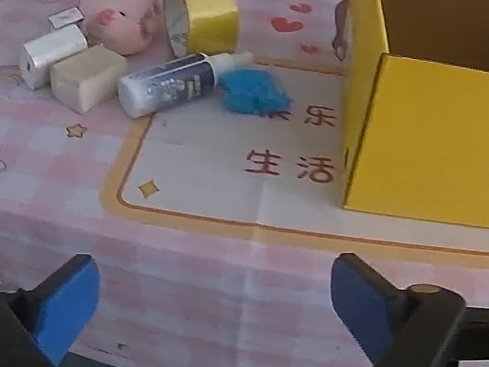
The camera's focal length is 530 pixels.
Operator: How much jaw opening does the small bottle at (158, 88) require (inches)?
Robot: 1.3 inches
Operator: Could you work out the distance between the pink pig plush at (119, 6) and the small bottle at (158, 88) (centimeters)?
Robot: 10.6 centimeters
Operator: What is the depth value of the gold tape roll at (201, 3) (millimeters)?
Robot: 413 millimeters
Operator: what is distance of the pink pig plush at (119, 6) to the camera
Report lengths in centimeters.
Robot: 45.2 centimeters
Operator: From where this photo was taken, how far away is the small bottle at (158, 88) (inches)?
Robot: 15.6 inches
